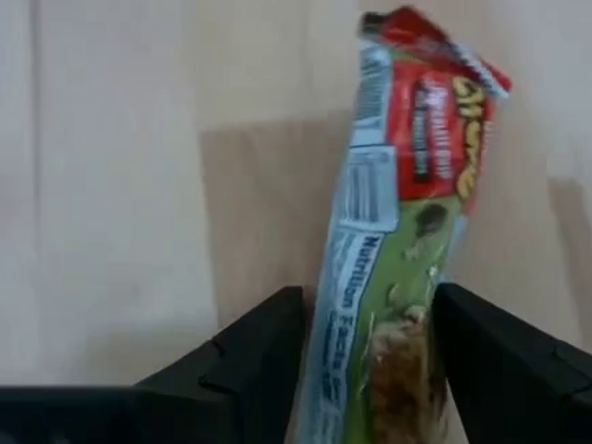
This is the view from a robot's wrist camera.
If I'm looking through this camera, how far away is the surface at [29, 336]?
0.112m.
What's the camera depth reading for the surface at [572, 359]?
0.064m.
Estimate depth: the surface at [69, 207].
0.117m.
